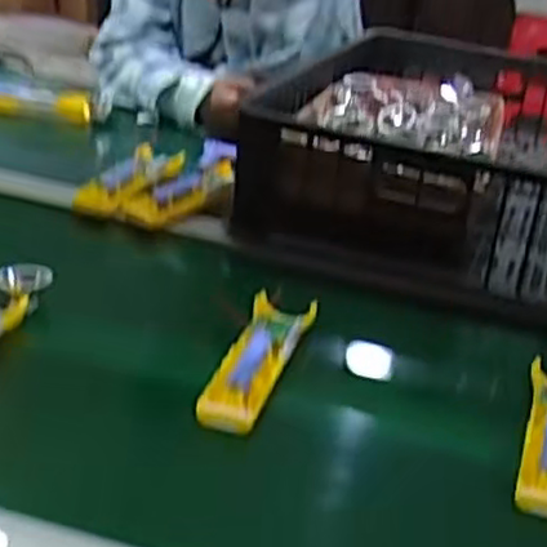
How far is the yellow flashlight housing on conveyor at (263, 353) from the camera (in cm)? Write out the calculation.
Opposite edges: (315, 299), (240, 435)
True size ≈ 12.4 cm
Size in the image = √((315 - 240)² + (435 - 299)²) = 155 px
Focal length ≈ 860 px
Depth = focal length × true size / size in the image = 860 × 12.4 / 155 = 68.8 cm
